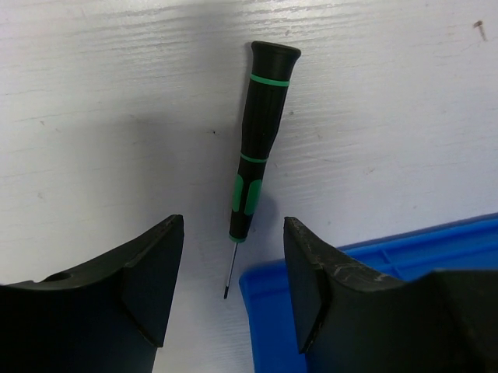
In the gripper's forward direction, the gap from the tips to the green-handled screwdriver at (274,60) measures 3.2 cm.
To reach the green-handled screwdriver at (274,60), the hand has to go right.
